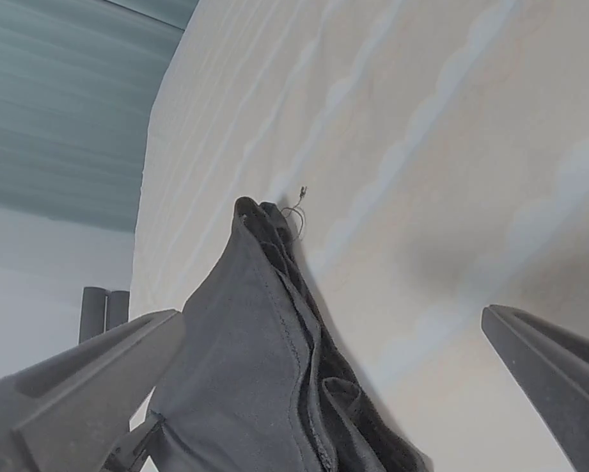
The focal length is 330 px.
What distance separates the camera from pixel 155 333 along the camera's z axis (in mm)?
90

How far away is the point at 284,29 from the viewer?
0.298m

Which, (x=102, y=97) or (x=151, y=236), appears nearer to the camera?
(x=151, y=236)

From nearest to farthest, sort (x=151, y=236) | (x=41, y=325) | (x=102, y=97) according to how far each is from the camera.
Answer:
(x=151, y=236)
(x=102, y=97)
(x=41, y=325)

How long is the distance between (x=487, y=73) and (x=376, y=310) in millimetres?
124

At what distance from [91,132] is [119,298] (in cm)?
116.1

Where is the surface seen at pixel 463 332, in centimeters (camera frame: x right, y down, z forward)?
(6.6, 4.1, 12.5)

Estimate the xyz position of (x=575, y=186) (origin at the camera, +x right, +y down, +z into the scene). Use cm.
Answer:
(9.6, -1.2, 9.0)

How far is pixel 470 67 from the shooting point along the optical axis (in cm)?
12.6

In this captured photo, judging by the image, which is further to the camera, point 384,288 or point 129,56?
point 129,56

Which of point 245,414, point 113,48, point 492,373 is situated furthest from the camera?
point 113,48

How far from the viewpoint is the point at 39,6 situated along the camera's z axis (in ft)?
3.433

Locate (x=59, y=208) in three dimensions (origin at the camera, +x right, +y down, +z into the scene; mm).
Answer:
(-1645, -112, 2087)

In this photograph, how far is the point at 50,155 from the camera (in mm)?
1722

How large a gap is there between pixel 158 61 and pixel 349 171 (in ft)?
5.370

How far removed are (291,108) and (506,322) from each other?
0.232 meters

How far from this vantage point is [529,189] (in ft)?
0.344

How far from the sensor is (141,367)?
83mm

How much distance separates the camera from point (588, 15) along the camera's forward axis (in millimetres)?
78

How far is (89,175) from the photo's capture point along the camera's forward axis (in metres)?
1.930

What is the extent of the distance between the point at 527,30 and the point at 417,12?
0.241 ft

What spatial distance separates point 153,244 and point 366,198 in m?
0.601

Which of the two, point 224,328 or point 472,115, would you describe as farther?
point 224,328
